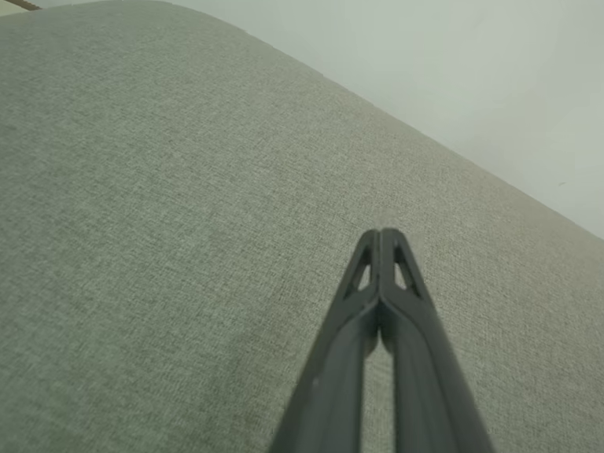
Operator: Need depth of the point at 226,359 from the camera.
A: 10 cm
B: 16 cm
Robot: B
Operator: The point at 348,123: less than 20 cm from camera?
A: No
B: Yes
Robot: A
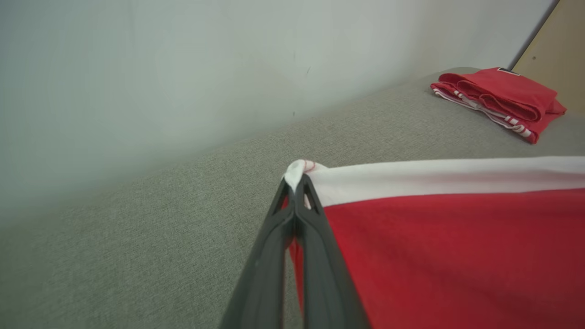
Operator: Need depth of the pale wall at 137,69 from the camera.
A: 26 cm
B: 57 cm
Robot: A
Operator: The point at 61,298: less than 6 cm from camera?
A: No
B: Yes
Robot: A
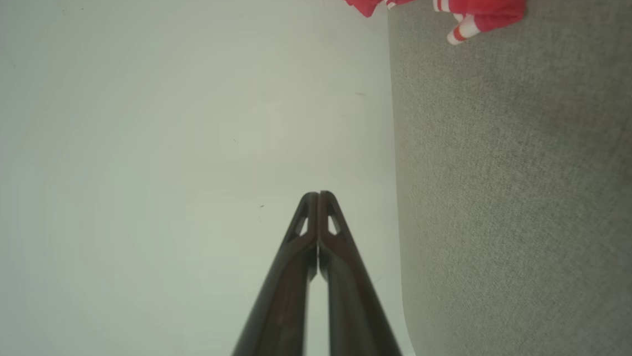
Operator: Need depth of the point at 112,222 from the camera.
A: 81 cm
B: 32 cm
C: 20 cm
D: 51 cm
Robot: D
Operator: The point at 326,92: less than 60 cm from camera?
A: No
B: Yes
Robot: B
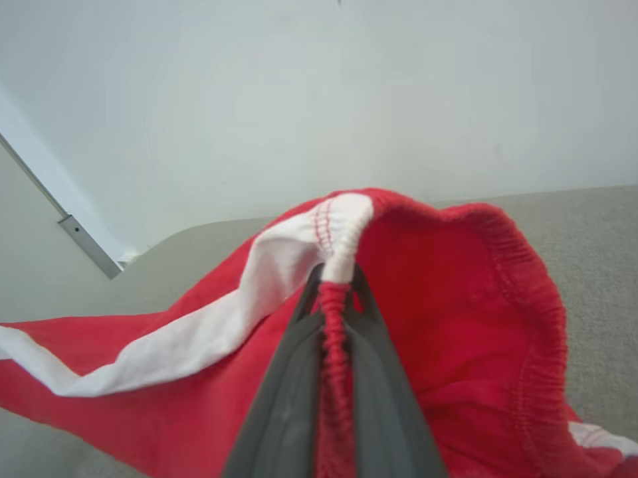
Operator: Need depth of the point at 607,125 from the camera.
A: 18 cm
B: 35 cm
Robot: B
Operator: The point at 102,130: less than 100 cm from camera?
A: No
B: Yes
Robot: B
